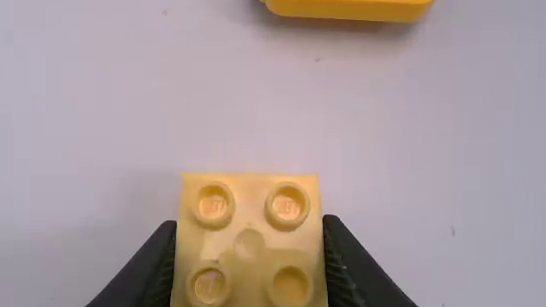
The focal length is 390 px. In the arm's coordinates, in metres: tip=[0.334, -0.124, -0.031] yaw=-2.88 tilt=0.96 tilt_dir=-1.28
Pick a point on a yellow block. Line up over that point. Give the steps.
Yellow block: at (248, 257)
Spot straight below the gripper: (249, 240)
Offset right in the picture ≈ 0.000 m
Offset up in the picture ≈ -0.005 m
Picture right, in the arm's axes = (cos(yaw), sin(yaw)) = (cos(-2.88), sin(-2.88)) = (-0.966, -0.259)
Picture up, in the arm's axes = (-sin(yaw), cos(yaw)) = (0.259, -0.966)
Move = offset right · picture right + offset up · picture up = 0.000 · (-0.966, -0.259) + (-0.005) · (0.259, -0.966) = (-0.001, 0.005) m
New position = tip + move = (0.334, -0.124) + (-0.001, 0.005) = (0.333, -0.119) m
Length of the move = √((-0.001)² + 0.005²) = 0.005 m
Lined up to begin with (within 0.02 m)? 0.005 < 0.02, so yes
